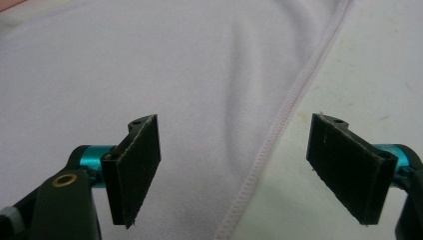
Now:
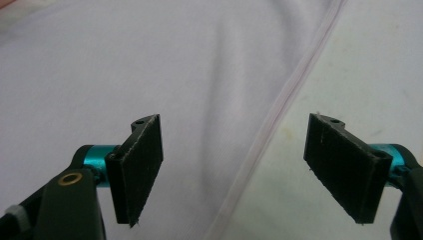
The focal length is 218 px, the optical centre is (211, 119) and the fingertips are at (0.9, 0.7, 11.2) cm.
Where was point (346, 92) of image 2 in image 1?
[354, 83]
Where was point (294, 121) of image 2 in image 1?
[309, 106]
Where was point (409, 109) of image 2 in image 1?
[412, 98]
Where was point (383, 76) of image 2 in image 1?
[387, 71]
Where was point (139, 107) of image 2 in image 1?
[149, 105]
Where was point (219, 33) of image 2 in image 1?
[235, 31]
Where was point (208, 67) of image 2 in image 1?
[225, 60]
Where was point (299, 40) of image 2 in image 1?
[310, 38]
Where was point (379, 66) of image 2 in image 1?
[383, 63]
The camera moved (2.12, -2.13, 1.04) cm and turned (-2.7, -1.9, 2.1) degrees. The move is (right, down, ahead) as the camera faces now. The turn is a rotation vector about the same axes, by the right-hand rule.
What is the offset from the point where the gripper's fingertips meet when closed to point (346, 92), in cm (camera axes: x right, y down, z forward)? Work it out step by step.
Match in image 1: (354, 83)
Lens distortion: small
Corrected for the turn = (354, 83) rotated by (2.7, 1.9, -2.1) degrees = (364, 66)
Shift in y = 66 − 92 = -26 px
Pixels from centre = 66 − 119 = -53 px
Depth = (focal length × move down − pixels from centre × move ahead) / shift = (218 × (-2.13) − (-53) × 1.04) / (-26) = (-464.34 − (-55.12)) / (-26) = -409.22 / (-26) = 15.7 cm
Right of the camera ≈ 9.9 cm
Down from the camera ≈ -2.0 cm
Offset = (right, down, depth) − fingertips = (9.9, -2.0, 15.7) − (0.9, 0.7, 11.2) = (9.0, -2.7, 4.5) cm
Would closing now pinch that exact spot? no
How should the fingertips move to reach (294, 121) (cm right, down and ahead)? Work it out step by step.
Match in image 1: (309, 106)
Lens distortion: small
Corrected for the turn = (309, 106) rotated by (2.7, 1.9, -2.1) degrees = (318, 92)
Shift in y = 92 − 121 = -29 px
Pixels from centre = 92 − 119 = -27 px
Depth = (focal length × move down − pixels from centre × move ahead) / shift = (218 × (-2.13) − (-27) × 1.04) / (-29) = (-464.34 − (-28.08)) / (-29) = -436.26 / (-29) = 15.0 cm
Right of the camera = (x − centre x) × depth / focal length = (294 − 211) × 15.0 / 218 = 5.7 cm
Down from the camera = (y − centre y) × depth / focal length = (121 − 119) × 15.0 / 218 = 0.1 cm
Offset = (right, down, depth) − fingertips = (5.7, 0.1, 15.0) − (0.9, 0.7, 11.2) = (4.8, -0.6, 3.8) cm
Would closing now pinch that exact spot? no
